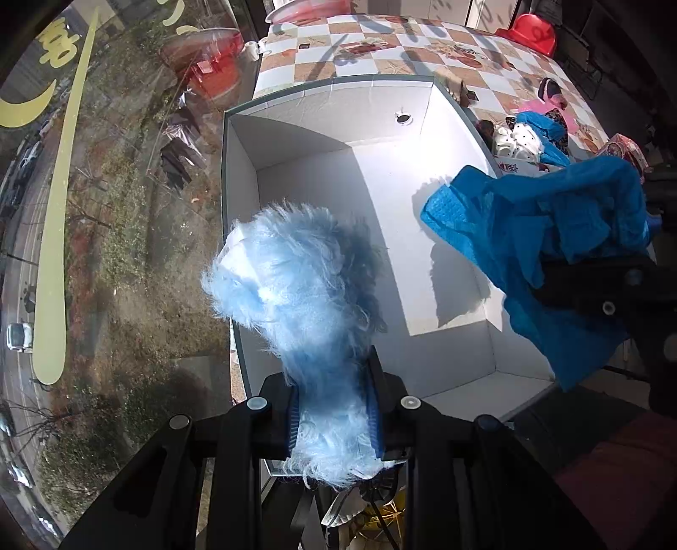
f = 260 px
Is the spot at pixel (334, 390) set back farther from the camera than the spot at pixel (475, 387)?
No
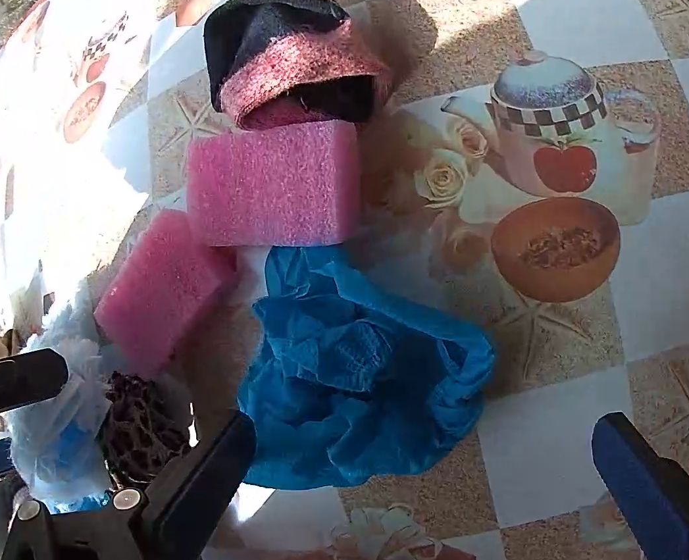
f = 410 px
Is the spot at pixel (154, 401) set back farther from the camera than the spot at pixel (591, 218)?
Yes
